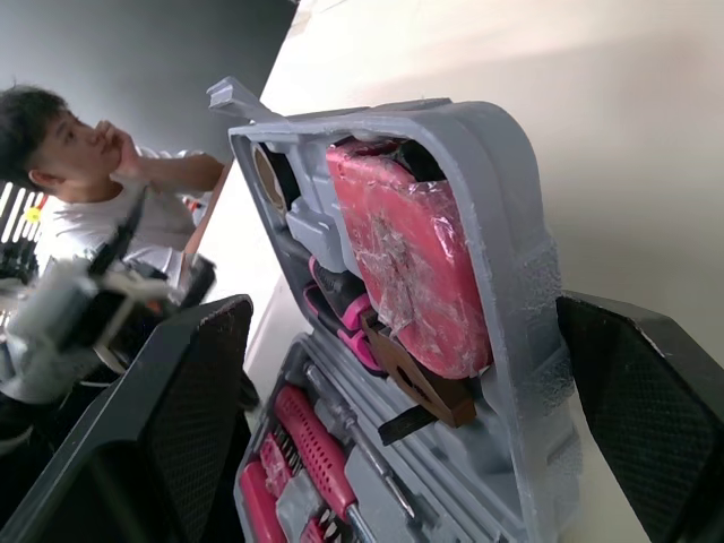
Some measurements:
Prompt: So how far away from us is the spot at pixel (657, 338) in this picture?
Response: Around 67 millimetres.

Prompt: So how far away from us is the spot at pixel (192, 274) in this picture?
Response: Around 278 millimetres.

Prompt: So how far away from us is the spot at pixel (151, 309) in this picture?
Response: Around 265 millimetres.

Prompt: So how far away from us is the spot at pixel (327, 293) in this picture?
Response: Around 177 millimetres.

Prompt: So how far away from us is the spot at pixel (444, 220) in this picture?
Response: Around 81 millimetres.

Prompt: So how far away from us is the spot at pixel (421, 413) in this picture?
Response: Around 145 millimetres.

